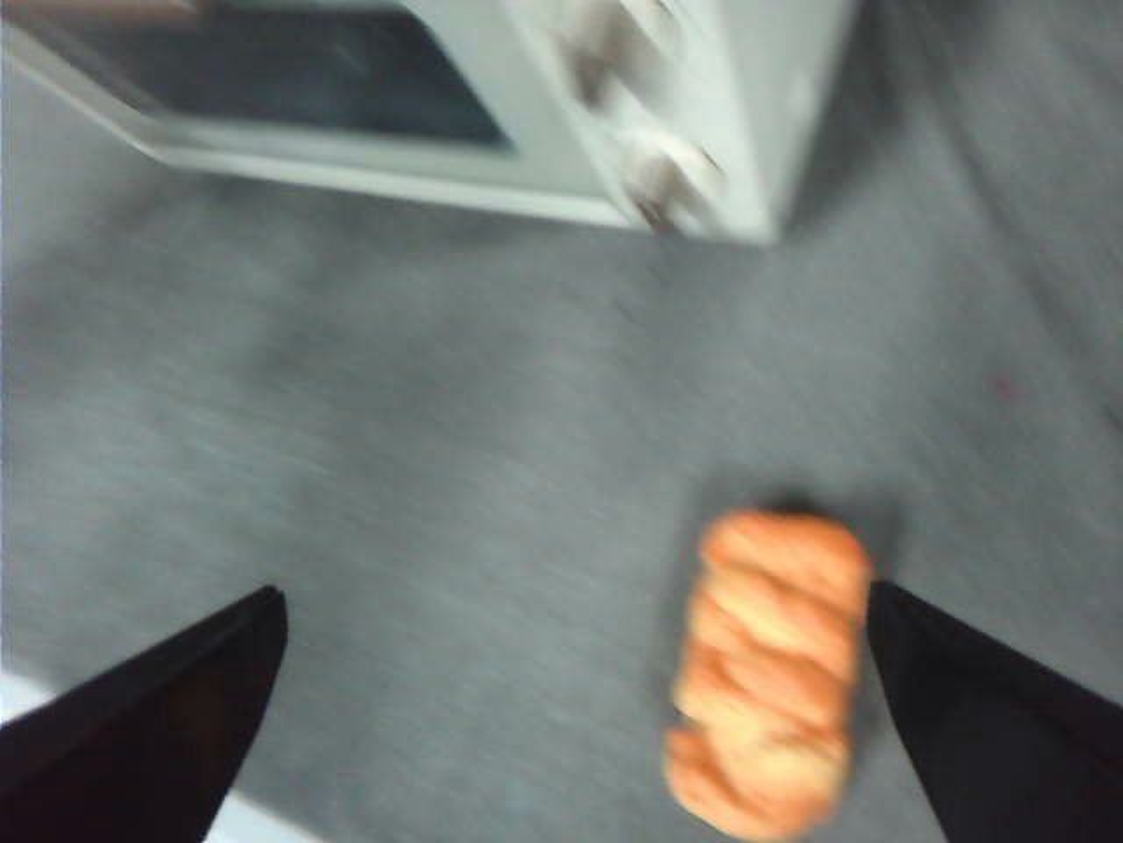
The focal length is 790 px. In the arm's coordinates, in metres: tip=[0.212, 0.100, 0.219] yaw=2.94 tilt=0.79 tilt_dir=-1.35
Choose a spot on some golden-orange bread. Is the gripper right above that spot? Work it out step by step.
Golden-orange bread: at (758, 759)
Where the gripper would land: (756, 657)
Gap right in the image ≈ -0.002 m
Gap up in the image ≈ -0.031 m
Image right, in the arm's axes = (cos(yaw), sin(yaw)) = (cos(2.94), sin(2.94)) = (-0.980, 0.200)
Image up, in the arm's axes = (-sin(yaw), cos(yaw)) = (-0.200, -0.980)
Move = gap right * image right + gap up * image up = -0.002 * (-0.980, 0.200) + (-0.031) * (-0.200, -0.980) = (0.008, 0.030) m
Goal = tip + move = (0.212, 0.100) + (0.008, 0.030) = (0.220, 0.130) m
Length of the move = sqrt(0.008^2 + 0.030^2) = 0.031 m
Lined up (within 0.02 m)? 0.031 >= 0.02, so no
